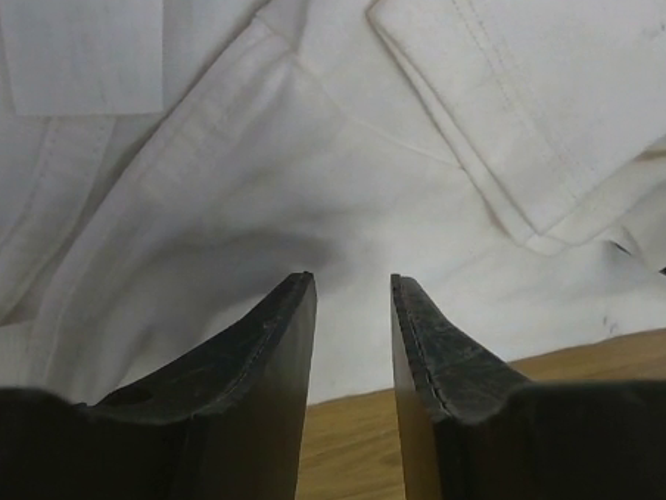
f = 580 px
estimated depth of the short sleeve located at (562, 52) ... 142 millimeters
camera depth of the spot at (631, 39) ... 145 millimeters
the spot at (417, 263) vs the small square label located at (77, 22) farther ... the spot at (417, 263)
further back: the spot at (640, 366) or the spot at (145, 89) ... the spot at (640, 366)
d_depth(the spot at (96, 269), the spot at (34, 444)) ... 83 millimeters
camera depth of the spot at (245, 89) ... 117 millimeters
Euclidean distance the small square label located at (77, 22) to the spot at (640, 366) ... 330 millimeters
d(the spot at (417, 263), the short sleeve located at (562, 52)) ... 72 millimeters
